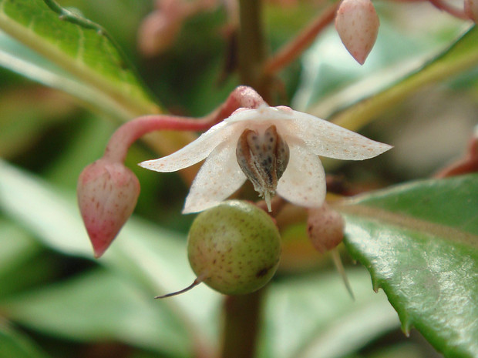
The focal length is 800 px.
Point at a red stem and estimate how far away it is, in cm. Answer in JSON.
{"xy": [177, 123], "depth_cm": 4.9}
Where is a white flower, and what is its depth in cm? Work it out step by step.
Position in the image: (276, 169)
Edges: (139, 165), (389, 146)
Apparent size = √((389 - 139)² + (165 - 146)²) = 251 px
Real size ≈ 1.5 cm
Distance = focal length × real size / apparent size = 800 × 1.5 / 251 = 4.8 cm
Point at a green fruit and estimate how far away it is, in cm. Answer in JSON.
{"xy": [233, 247], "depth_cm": 4.6}
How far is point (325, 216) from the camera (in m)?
0.05
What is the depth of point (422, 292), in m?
0.05
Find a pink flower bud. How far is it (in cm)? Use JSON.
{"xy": [106, 201], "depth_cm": 4.6}
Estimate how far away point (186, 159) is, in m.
0.05
